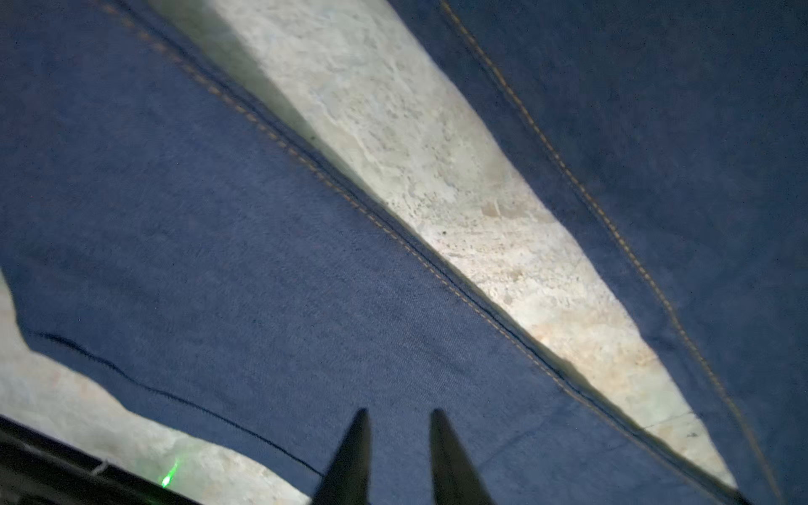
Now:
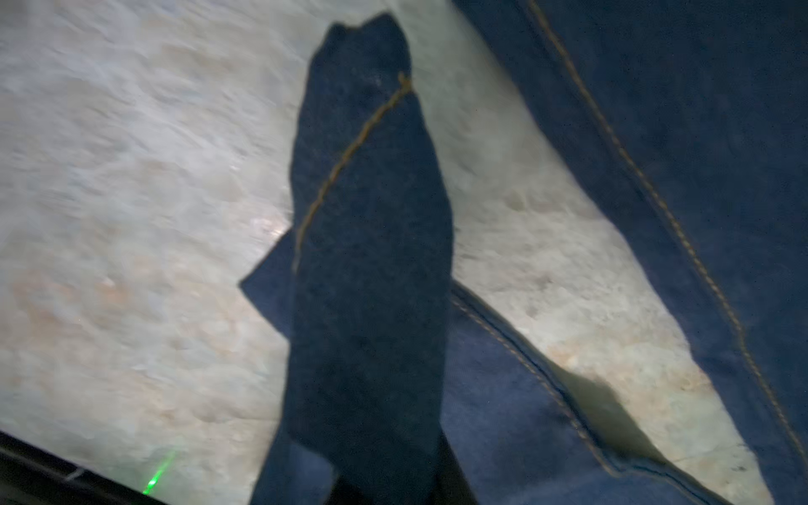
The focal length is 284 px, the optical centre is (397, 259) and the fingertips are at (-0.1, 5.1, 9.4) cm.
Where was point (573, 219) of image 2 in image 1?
[536, 223]
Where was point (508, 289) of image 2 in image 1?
[487, 281]
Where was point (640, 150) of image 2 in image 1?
[581, 171]
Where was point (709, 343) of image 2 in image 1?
[651, 323]
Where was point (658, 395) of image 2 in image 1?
[617, 370]
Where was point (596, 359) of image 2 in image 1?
[564, 340]
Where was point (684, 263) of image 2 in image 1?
[622, 257]
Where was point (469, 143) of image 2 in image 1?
[452, 165]
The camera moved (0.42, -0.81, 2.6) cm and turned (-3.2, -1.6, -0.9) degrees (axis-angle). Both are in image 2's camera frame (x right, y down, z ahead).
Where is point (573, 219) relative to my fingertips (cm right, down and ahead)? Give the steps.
Same point in image 1: (536, 223)
Lens distortion: small
Without the rotation = (536, 223) rotated by (3.2, 1.6, 0.9) degrees = (548, 208)
Shift in x = 548 − 573 = -25 px
Pixels from centre = 548 − 397 = 151 px
Depth = (focal length × move right − pixels from centre × move ahead) ÷ shift = (284 × 0.42 − 151 × 2.6) ÷ (-25) = (119.28 − 392.6) ÷ (-25) = -273.32 ÷ (-25) = 10.9 cm
Right of the camera = (x − centre x) × depth ÷ focal length = (573 − 397) × 10.9 ÷ 284 = 6.8 cm
Down from the camera = (y − centre y) × depth ÷ focal length = (219 − 259) × 10.9 ÷ 284 = -1.5 cm
Offset = (right, down, depth) − fingertips = (6.8, -1.5, 10.9) − (-0.1, 5.1, 9.4) = (6.9, -6.6, 1.5) cm
Would closing now pinch that exact spot? no
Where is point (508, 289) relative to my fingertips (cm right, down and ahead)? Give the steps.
Same point in image 1: (487, 281)
Lens distortion: small
Without the rotation = (487, 281) rotated by (3.2, 1.6, 0.9) degrees = (495, 267)
Shift in y = 267 − 289 = -22 px
Pixels from centre = 267 − 259 = 8 px
Depth = (focal length × move down − pixels from centre × move ahead) ÷ shift = (284 × (-0.81) − 8 × 2.6) ÷ (-22) = (-230.04 − 20.8) ÷ (-22) = -250.84 ÷ (-22) = 11.4 cm
Right of the camera = (x − centre x) × depth ÷ focal length = (508 − 397) × 11.4 ÷ 284 = 4.5 cm
Down from the camera = (y − centre y) × depth ÷ focal length = (289 − 259) × 11.4 ÷ 284 = 1.2 cm
Offset = (right, down, depth) − fingertips = (4.5, 1.2, 11.4) − (-0.1, 5.1, 9.4) = (4.6, -3.9, 2.0) cm
Would closing now pinch that exact spot? no
